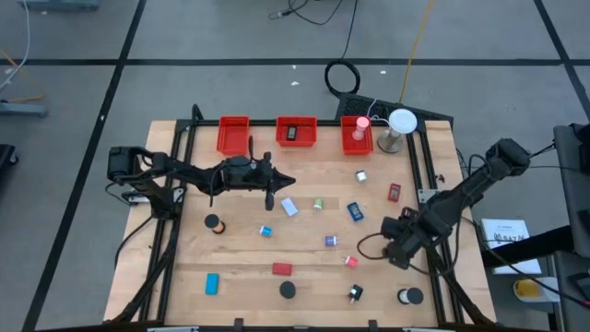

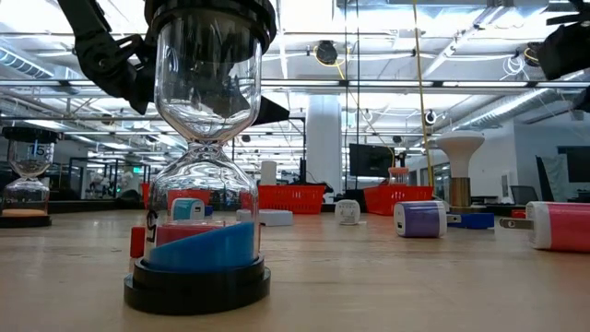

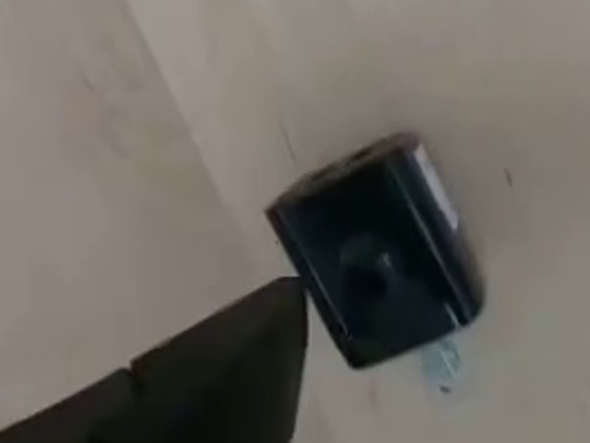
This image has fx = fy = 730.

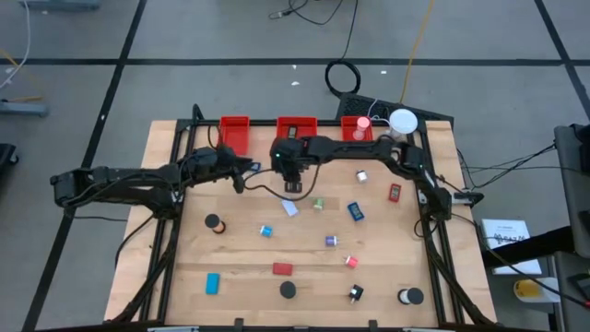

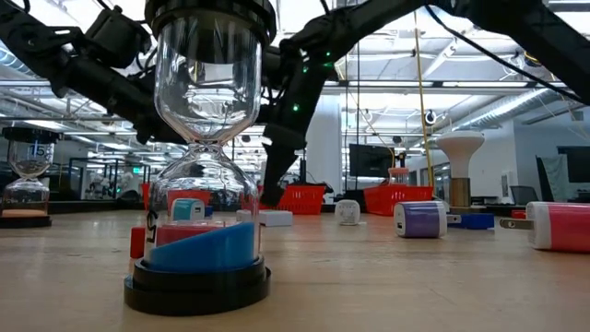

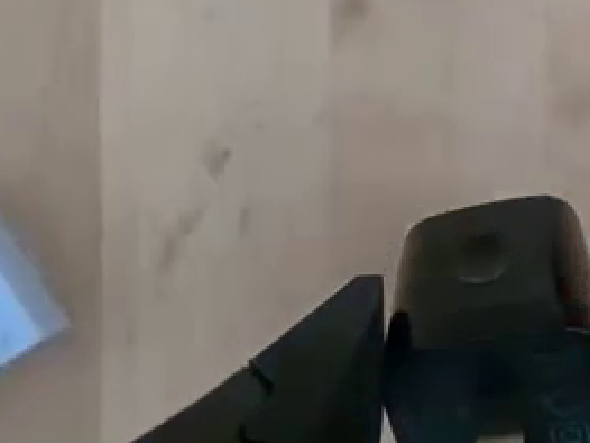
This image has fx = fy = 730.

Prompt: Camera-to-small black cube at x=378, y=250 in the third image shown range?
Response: 14.6 cm

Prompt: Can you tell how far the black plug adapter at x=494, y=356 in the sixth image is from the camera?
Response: 9.3 cm

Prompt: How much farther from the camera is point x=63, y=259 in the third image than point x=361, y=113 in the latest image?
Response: 4.4 cm

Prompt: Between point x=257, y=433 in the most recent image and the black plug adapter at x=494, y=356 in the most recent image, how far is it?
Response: 4.1 cm

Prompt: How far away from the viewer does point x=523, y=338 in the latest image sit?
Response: 9.2 cm

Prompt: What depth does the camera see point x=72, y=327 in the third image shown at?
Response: 20.1 cm

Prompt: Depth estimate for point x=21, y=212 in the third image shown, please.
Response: 19.5 cm

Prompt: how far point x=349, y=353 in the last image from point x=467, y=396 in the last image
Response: 2.6 cm

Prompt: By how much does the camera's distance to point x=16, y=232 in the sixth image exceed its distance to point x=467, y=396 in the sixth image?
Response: 6.1 cm

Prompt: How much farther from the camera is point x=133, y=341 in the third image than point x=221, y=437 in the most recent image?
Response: 13.4 cm

